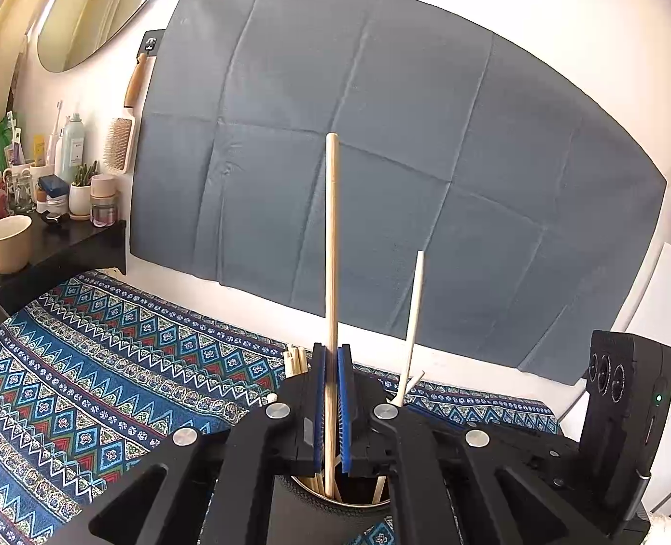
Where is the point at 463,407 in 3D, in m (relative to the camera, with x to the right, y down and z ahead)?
(0.221, 0.229, 0.440)

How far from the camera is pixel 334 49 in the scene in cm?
38.3

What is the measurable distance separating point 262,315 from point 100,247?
0.37m

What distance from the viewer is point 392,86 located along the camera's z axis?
40.0 cm

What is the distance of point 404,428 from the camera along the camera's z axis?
70 millimetres

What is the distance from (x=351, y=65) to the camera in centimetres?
39.2

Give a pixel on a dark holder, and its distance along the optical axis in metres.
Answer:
(303,521), 0.131 metres

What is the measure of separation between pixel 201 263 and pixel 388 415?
54.9cm

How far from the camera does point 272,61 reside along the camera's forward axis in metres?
0.40

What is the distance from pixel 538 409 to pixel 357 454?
62.7 cm

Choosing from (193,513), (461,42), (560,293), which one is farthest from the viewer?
(560,293)

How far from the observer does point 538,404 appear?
482 millimetres

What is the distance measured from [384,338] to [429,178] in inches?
12.08

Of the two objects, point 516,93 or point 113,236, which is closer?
point 516,93

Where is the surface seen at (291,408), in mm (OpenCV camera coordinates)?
(-13, 39, 79)

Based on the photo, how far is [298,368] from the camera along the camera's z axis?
17.7cm

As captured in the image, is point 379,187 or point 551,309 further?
point 551,309

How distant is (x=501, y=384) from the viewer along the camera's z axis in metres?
0.58
